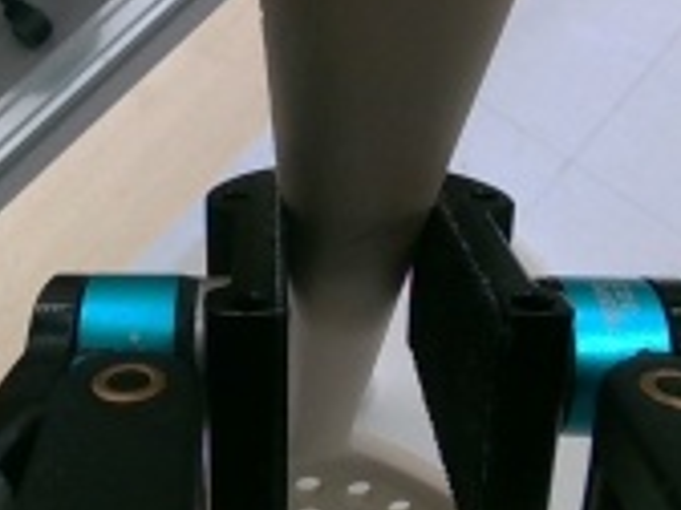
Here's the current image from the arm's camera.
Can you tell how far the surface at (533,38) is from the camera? It's 47.3 cm away.
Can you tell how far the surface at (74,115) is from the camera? It's 122.3 cm away.
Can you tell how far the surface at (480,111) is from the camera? It's 45.7 cm away.
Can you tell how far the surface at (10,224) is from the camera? It's 46.2 cm away.
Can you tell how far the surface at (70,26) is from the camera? It's 127.7 cm away.
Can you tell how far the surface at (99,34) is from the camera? It's 127.1 cm away.
